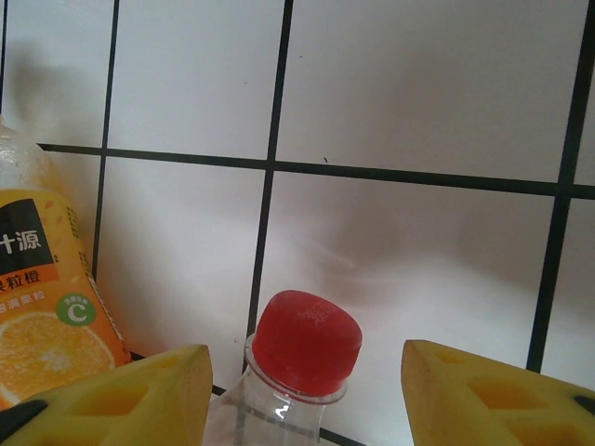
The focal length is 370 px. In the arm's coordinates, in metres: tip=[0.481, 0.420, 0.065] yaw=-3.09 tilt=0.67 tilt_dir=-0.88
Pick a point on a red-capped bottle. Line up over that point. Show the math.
Red-capped bottle: pixel (307, 336)
Spot straight below the gripper: (311, 358)
Error right in the picture ≈ -0.001 m
Error up in the picture ≈ 0.005 m
Picture right, in the arm's axes = (cos(yaw), sin(yaw)) = (cos(-3.09), sin(-3.09)) = (-0.999, -0.052)
Picture up, in the arm's axes = (-sin(yaw), cos(yaw)) = (0.052, -0.999)
Move = error right * picture right + error up * picture up = -0.001 * (-0.999, -0.052) + 0.005 * (0.052, -0.999) = (0.001, -0.005) m
Target = tip + move = (0.481, 0.420) + (0.001, -0.005) = (0.482, 0.415) m
Distance to move = sqrt(0.001^2 + (-0.005)^2) = 0.005 m
Lined up to begin with (within 0.02 m)? 0.005 < 0.02, so yes
